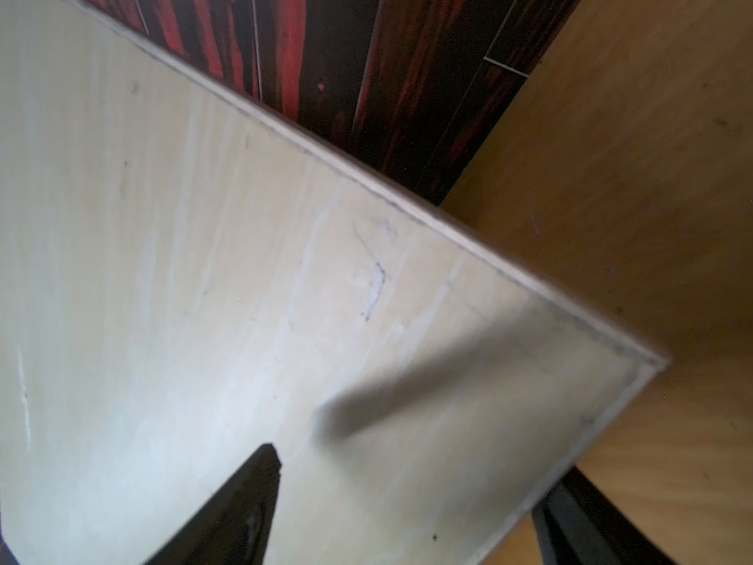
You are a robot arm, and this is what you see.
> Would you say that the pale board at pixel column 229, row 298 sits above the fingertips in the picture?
Yes.
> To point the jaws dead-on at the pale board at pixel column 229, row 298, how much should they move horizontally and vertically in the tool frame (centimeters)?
It's 5.9 cm to the left and 3.5 cm up in the gripper's frame.
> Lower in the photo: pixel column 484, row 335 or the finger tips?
In the photo, the finger tips appear lower than pixel column 484, row 335.
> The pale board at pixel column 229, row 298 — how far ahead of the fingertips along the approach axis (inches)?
The pale board at pixel column 229, row 298: 1.2 in.
